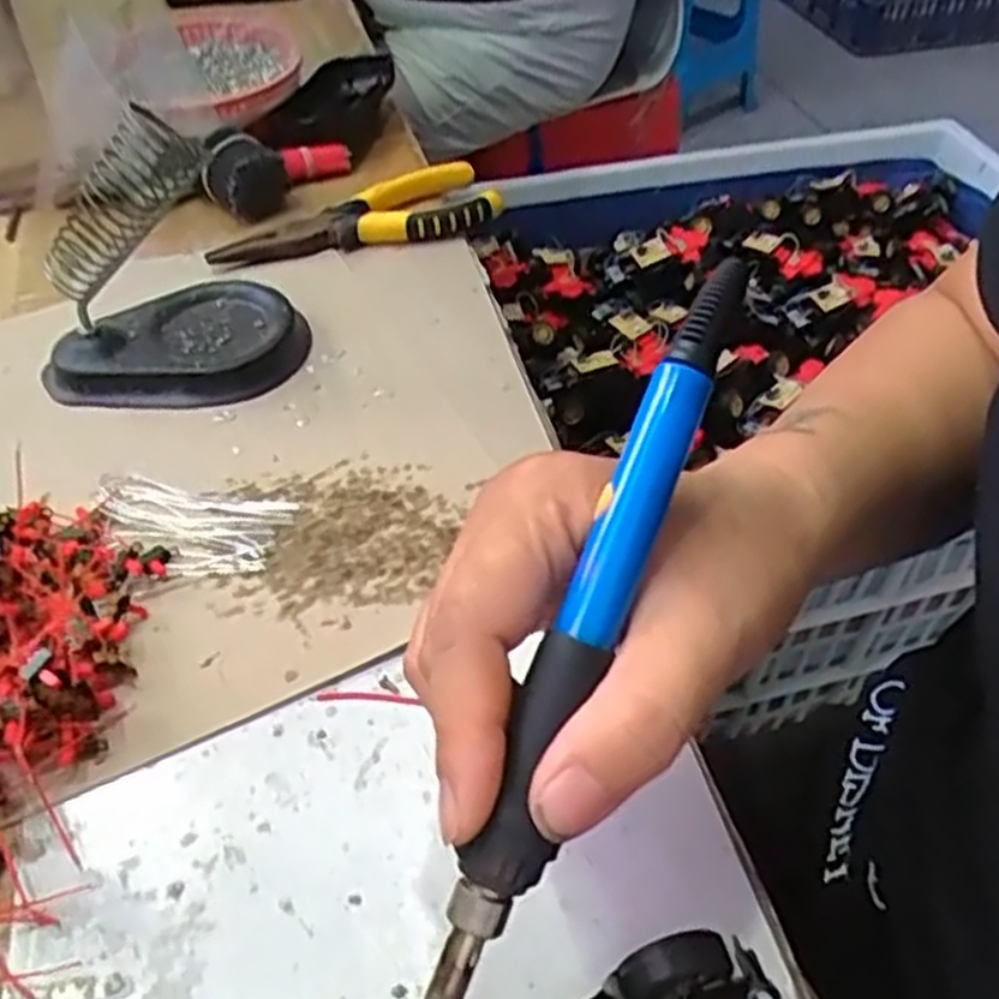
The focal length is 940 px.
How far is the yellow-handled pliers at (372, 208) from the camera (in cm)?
51.4
